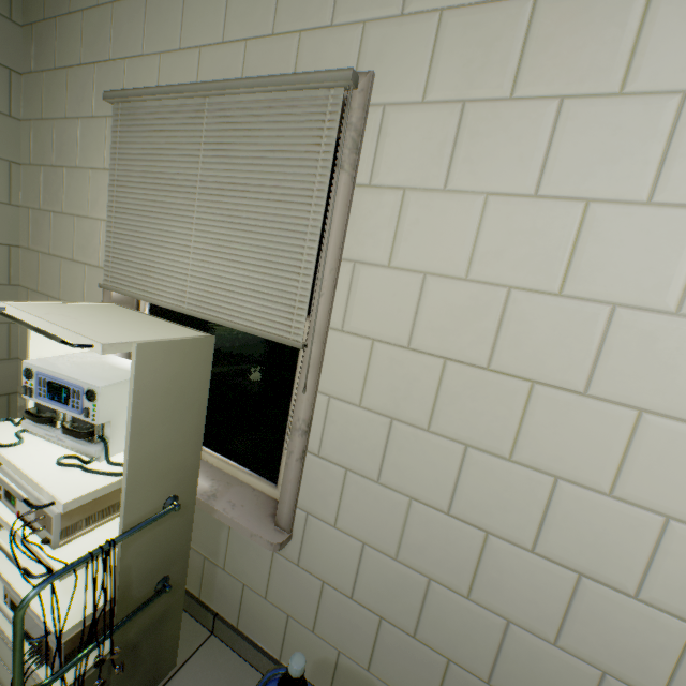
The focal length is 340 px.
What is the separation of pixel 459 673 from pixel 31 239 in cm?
309

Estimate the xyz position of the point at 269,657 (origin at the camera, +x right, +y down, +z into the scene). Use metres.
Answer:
(-0.33, 1.40, 1.53)

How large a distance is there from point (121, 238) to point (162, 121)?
0.58 m

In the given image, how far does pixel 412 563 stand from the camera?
1.20 meters

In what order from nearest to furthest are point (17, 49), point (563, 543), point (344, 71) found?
point (563, 543) < point (344, 71) < point (17, 49)

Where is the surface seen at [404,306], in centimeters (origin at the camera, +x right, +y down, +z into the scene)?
(20, -12, 113)

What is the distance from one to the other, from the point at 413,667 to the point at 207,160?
6.82 feet

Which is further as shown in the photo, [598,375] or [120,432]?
[120,432]

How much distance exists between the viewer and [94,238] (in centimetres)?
185

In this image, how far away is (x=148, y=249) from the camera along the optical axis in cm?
161

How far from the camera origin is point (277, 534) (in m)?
1.39

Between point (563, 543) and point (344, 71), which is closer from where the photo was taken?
point (563, 543)

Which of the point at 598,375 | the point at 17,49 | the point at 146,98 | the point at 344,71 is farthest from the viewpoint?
the point at 17,49

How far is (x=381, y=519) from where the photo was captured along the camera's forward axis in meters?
1.24

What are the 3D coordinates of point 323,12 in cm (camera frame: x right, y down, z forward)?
(-7, -113, 117)

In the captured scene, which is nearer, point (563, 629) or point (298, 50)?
point (563, 629)

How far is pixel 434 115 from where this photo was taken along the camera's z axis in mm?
1040

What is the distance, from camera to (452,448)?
1.10 m

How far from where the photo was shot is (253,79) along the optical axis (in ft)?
4.03

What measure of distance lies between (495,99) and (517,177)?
0.23 metres

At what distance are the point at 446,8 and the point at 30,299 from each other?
2.71m

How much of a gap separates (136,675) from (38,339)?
127cm

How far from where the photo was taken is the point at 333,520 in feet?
4.35
